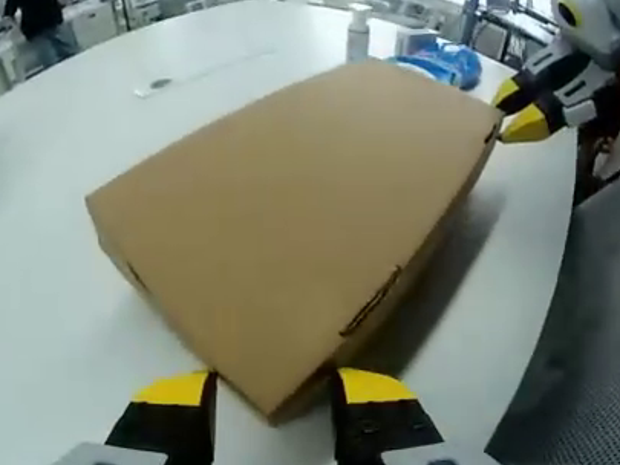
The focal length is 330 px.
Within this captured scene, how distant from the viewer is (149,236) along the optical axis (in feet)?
0.43

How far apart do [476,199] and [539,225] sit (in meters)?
0.08

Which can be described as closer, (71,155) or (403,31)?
(71,155)

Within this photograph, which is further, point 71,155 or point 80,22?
point 80,22

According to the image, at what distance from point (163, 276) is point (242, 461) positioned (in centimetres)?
12.1

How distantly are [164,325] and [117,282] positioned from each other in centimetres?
6.0

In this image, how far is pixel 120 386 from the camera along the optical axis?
0.555 ft

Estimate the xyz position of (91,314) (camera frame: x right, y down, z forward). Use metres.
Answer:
(-0.165, 0.064, 0.200)

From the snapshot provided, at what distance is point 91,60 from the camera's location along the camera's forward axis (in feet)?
2.02

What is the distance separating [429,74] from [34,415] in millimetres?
611

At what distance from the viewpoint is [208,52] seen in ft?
1.83

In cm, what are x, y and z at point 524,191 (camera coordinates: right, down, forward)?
(25.1, -4.5, 31.4)

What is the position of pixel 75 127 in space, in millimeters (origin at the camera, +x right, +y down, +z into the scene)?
(-353, -162, 379)

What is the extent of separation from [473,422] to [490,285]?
0.371 feet

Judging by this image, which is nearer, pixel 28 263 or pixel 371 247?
pixel 371 247

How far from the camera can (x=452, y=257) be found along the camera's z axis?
0.825ft

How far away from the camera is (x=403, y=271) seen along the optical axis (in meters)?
0.13

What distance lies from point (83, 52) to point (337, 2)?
4361mm

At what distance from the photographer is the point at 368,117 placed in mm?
199

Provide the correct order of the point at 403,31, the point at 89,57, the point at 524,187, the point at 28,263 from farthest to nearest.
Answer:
the point at 89,57
the point at 403,31
the point at 524,187
the point at 28,263

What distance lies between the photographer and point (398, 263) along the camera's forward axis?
0.425 ft

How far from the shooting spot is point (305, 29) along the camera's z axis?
0.67 m

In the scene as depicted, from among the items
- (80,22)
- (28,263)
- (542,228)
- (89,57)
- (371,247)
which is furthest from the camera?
(80,22)
